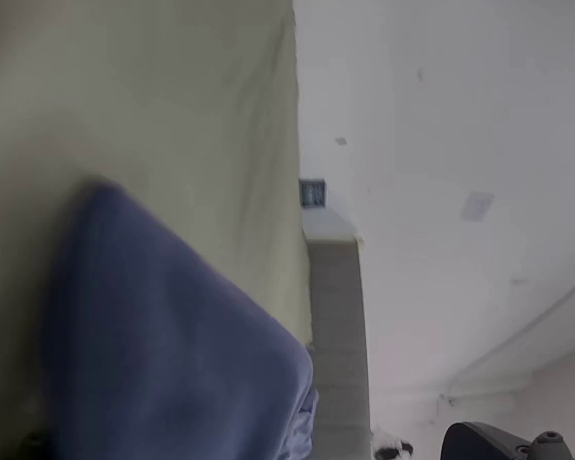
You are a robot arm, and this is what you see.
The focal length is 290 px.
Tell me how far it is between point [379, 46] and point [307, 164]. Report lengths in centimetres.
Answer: About 59cm apart.
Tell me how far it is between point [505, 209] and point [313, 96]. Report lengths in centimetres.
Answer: About 114cm apart.
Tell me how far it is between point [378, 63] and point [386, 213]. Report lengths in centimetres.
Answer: About 71cm apart.
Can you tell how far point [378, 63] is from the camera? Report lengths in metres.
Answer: That's 0.98m.
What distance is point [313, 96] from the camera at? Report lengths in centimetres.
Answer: It's roughly 110cm from the lens.
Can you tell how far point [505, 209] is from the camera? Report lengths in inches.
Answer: About 51in.
